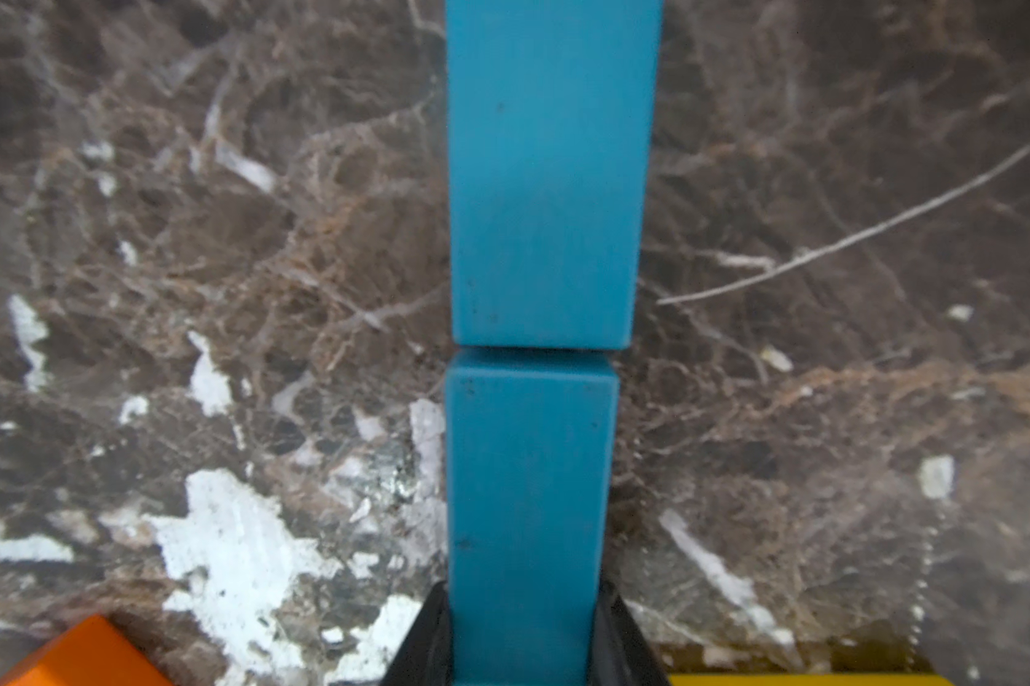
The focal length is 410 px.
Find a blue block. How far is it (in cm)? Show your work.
Position in the image: (530, 403)
Opposite edges: (449, 516), (604, 521)
Span in pixels = √((604 − 449)² + (521 − 516)²) = 155 px
Physical span ≈ 2.7 cm
Depth = focal length × physical span ÷ span in pixels = 410 × 2.7 ÷ 155 = 7.1 cm
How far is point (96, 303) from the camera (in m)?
0.082
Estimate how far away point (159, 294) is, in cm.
8.1
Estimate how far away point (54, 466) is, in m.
0.093
